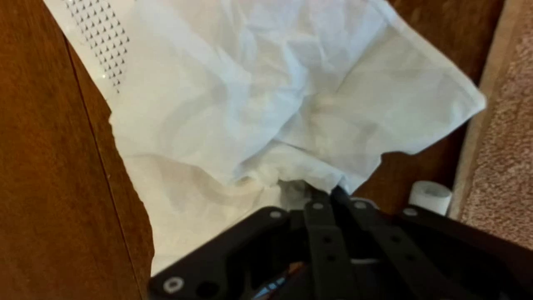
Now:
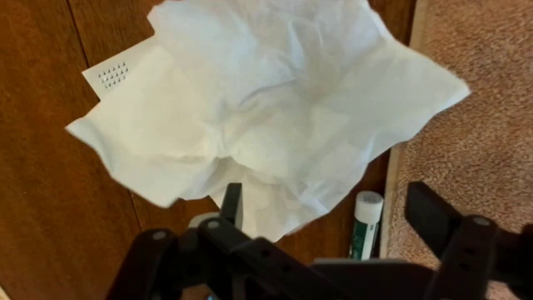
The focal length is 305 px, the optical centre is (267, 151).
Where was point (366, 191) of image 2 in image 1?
[426, 181]
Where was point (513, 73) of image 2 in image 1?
out of view
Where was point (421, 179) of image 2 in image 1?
[508, 168]
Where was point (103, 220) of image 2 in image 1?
[69, 210]
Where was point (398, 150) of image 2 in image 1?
[480, 125]
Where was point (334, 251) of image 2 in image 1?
hidden
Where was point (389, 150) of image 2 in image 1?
[467, 124]
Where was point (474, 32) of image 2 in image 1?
out of view
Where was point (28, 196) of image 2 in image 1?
out of view
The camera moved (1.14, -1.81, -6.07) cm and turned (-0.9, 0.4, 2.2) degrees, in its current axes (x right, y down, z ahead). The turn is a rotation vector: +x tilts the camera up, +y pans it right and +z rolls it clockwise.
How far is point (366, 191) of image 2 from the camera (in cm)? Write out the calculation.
Match in image 1: (426, 181)
Lens distortion: small
Corrected for the turn = (426, 181) rotated by (0.9, -0.4, -2.2) degrees = (424, 170)
Shift in x = 424 − 366 = 58 px
Pixels from centre = 424 − 267 = 157 px
Depth = (focal length × move right − pixels from centre × move ahead) / shift = (305 × 1.14 − 157 × (-6.07)) / 58 = (347.7 − (-952.99)) / 58 = 1300.69 / 58 = 22.4 cm
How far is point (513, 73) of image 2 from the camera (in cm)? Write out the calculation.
Match in image 1: out of view, so can't triangulate
Estimated depth ≈ 18.2 cm
